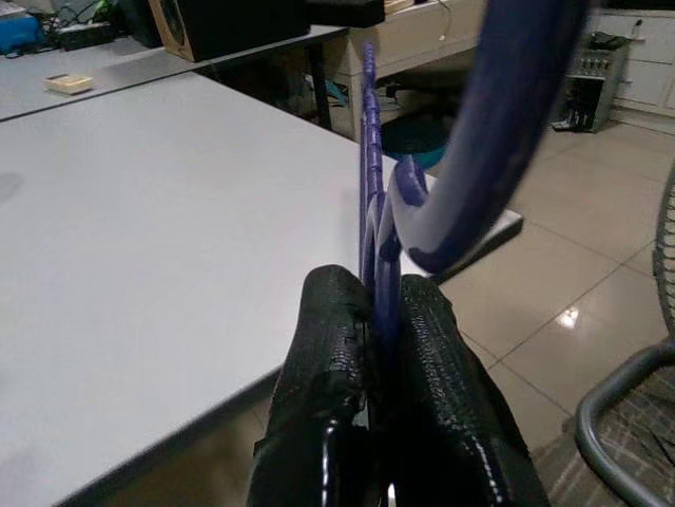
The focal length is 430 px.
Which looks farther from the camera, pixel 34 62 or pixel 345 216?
pixel 34 62

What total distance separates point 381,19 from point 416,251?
3.306 ft

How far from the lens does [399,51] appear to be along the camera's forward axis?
1.034 meters

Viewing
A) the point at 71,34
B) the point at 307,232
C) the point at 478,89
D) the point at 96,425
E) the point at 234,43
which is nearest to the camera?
the point at 478,89

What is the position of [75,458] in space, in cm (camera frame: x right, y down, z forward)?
(-12.4, 9.9, 20.1)

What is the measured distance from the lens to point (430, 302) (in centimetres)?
7.4

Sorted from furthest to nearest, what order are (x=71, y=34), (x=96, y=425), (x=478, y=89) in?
(x=71, y=34)
(x=96, y=425)
(x=478, y=89)

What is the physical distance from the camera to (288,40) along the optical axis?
0.884 m

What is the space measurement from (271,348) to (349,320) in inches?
7.30

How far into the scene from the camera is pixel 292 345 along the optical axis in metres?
0.069

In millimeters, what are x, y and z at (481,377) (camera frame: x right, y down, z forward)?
(21, 19, 62)

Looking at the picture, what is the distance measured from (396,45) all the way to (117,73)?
618 mm

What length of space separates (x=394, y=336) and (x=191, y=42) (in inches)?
34.38

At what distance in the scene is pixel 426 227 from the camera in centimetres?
5.8

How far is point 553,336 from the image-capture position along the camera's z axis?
1.029 m

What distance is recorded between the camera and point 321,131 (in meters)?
0.494

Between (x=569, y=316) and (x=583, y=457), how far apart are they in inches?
28.47

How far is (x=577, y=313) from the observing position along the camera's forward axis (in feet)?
3.527

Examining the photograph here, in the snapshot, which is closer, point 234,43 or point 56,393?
point 56,393

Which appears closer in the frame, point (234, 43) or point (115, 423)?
point (115, 423)

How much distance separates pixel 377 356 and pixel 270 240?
0.876 feet

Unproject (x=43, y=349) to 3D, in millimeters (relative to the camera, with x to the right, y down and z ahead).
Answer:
(-180, 61, 260)

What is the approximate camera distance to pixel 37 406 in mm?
227
